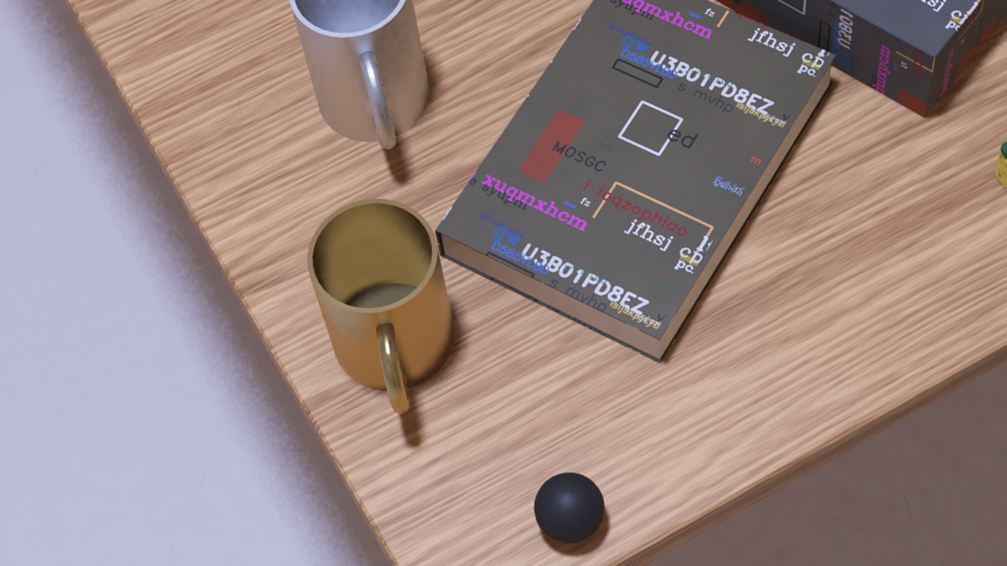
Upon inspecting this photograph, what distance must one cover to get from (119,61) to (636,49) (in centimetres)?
33.9

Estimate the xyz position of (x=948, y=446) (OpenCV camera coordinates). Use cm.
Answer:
(39.8, 14.7, 191.9)

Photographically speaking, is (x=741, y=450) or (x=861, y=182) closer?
(x=741, y=450)

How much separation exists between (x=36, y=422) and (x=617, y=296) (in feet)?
2.984

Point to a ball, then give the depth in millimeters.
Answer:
(569,508), 1184 millimeters

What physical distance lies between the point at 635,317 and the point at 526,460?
0.104 m

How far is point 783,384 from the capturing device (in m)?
1.252

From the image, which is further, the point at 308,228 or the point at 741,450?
the point at 308,228

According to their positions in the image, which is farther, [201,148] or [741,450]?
[201,148]

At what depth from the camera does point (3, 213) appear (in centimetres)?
211.4

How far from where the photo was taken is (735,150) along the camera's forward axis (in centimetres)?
129.4

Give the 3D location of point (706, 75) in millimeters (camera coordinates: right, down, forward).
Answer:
(125, -128, 1321)

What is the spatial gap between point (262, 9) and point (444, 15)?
0.398ft

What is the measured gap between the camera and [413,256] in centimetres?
126.2

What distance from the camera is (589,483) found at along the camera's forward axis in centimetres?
119.5

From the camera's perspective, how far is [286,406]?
1989 millimetres

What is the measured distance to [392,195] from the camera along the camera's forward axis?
133.4 centimetres

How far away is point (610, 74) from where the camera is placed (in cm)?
132.7
